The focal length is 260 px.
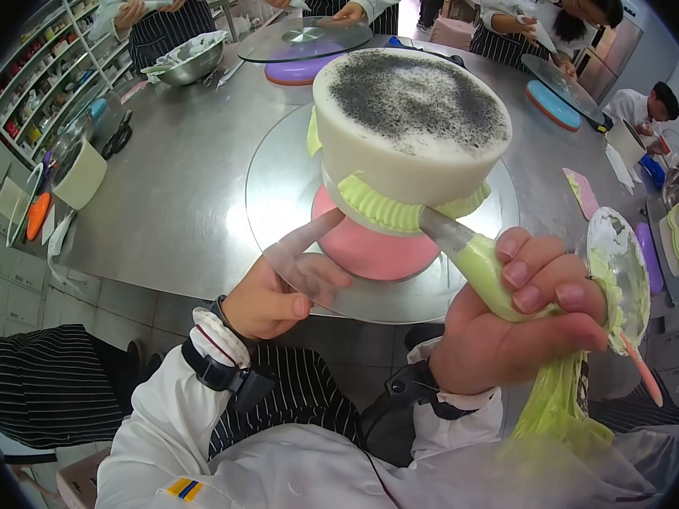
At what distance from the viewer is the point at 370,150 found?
13.5 centimetres

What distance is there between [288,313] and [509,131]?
0.218m

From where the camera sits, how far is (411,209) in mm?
169

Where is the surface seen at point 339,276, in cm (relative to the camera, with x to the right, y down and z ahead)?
(0.0, 1.9, 22.4)

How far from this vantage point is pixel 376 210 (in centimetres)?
17.1

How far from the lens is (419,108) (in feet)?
0.468

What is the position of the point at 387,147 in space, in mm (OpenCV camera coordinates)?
(25, -58, 131)

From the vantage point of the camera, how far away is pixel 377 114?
14.0 centimetres

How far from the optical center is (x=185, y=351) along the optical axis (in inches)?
9.63

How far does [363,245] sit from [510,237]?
170 millimetres

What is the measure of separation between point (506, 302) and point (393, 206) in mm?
95

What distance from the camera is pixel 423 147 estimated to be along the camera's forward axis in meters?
0.131

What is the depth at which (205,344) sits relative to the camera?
235 millimetres

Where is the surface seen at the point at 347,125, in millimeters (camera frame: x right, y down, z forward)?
(4, -74, 137)

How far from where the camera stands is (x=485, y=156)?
0.424 feet

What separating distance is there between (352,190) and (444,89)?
0.106 metres
